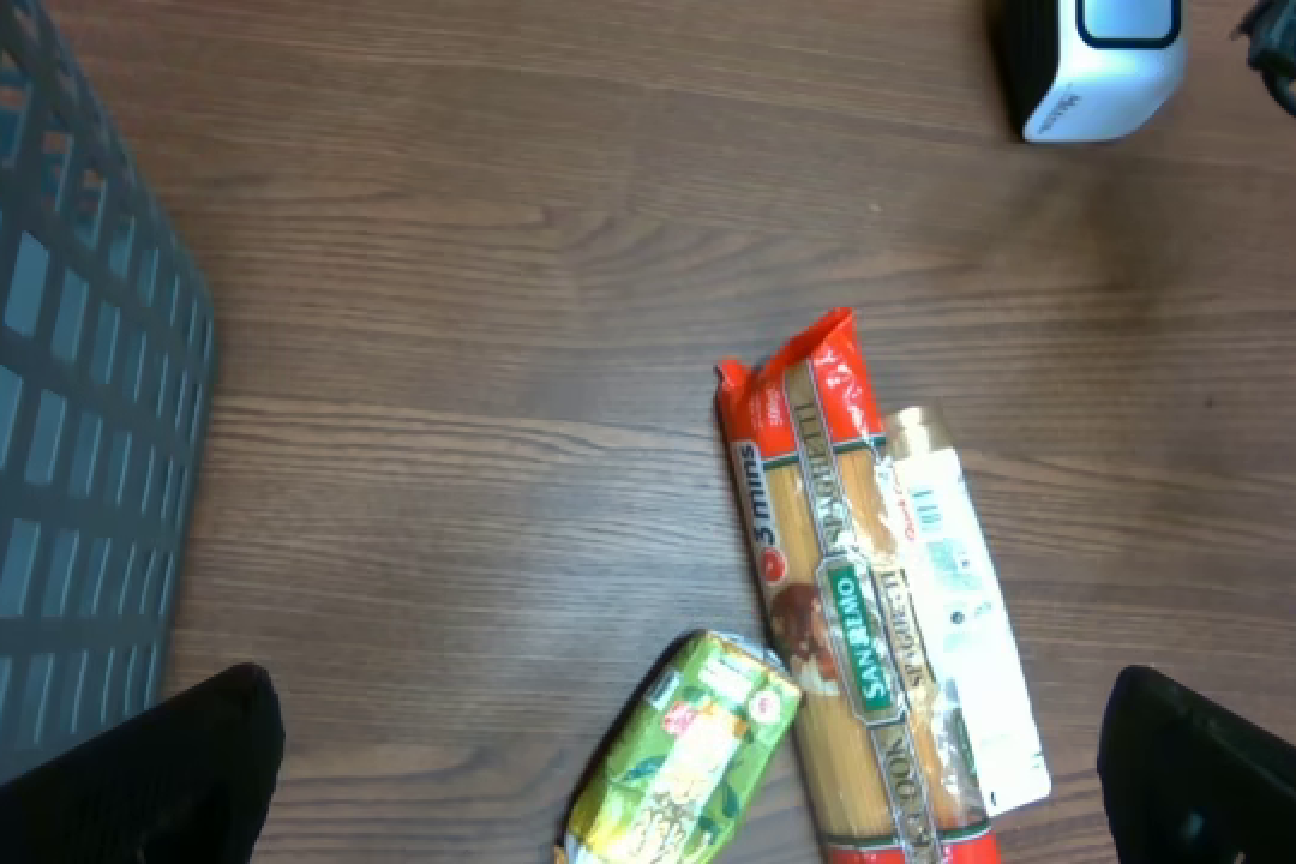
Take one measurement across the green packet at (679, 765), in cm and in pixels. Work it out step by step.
Actual size ≈ 6.7 cm
Edge pixels: (616, 734), (750, 801)
Apparent size = sqrt((750 - 616)^2 + (801 - 734)^2) = 150 px
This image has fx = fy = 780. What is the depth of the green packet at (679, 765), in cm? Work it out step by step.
Distance from the camera = focal length * actual size / apparent size = 780 * 6.7 / 150 = 34.8 cm
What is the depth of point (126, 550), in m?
0.280
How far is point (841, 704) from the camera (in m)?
0.364
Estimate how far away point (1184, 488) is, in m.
0.470
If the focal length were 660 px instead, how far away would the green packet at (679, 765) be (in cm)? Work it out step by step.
Distance from the camera = focal length * actual size / apparent size = 660 * 6.7 / 150 = 29.5 cm
